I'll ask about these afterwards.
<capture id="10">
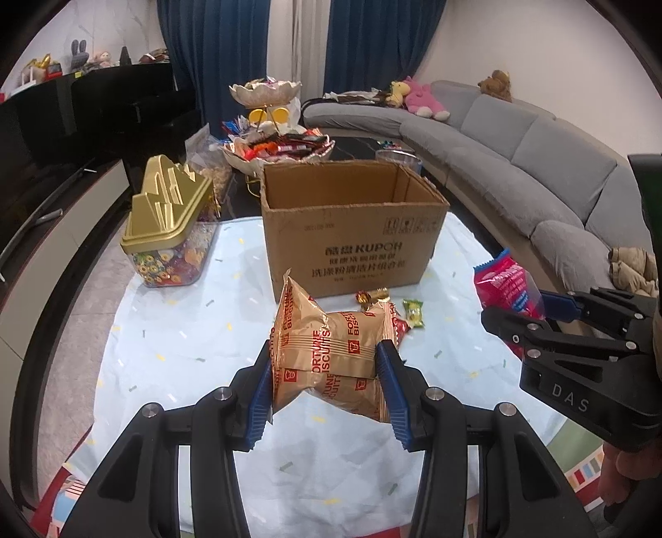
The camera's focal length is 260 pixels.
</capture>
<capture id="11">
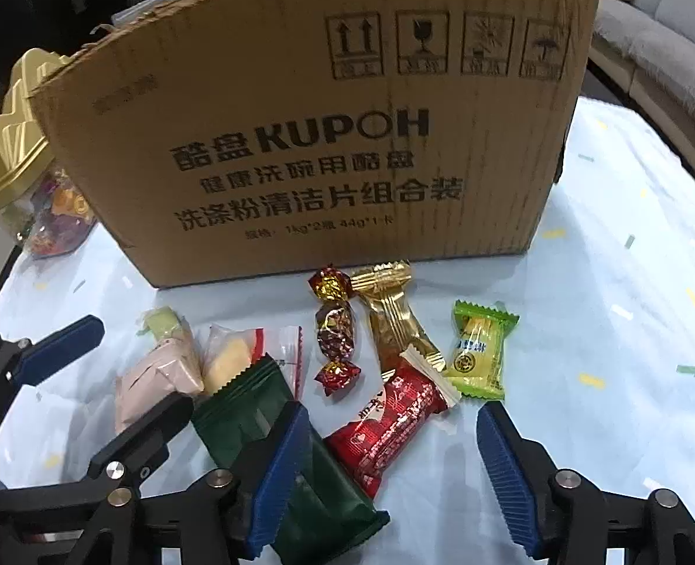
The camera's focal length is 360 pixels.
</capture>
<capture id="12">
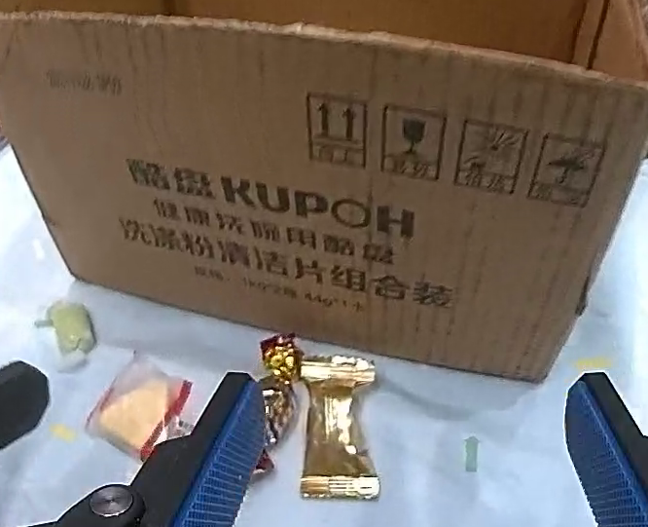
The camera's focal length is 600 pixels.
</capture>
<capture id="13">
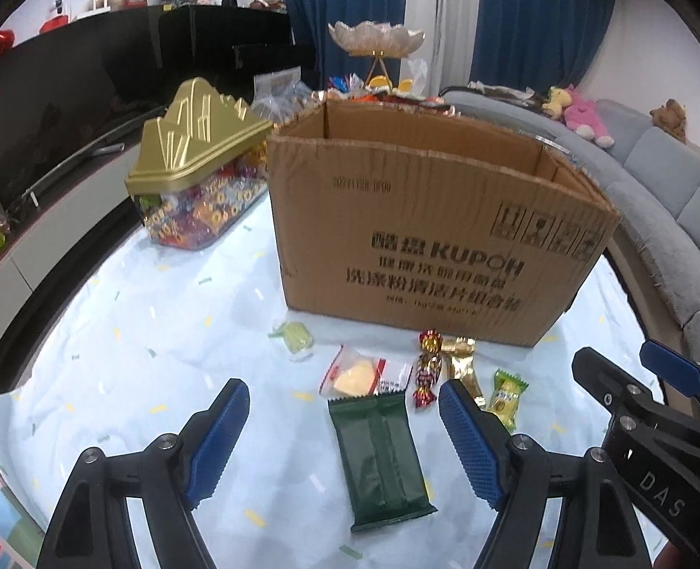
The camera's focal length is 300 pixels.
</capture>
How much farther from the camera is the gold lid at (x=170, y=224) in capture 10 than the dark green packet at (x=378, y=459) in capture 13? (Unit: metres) 0.150 metres
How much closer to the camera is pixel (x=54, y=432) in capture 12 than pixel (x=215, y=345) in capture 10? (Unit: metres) 0.065 metres
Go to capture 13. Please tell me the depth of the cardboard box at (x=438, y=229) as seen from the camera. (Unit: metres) 0.167 metres
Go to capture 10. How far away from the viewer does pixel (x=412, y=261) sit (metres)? 0.350 metres
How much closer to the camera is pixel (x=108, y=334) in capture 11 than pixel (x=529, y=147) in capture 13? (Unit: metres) 0.032 metres
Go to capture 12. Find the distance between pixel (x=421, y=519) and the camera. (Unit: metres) 0.207 metres
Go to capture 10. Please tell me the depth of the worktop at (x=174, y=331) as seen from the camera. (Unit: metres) 0.308 metres
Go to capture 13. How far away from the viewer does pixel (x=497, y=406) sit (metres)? 0.183 metres
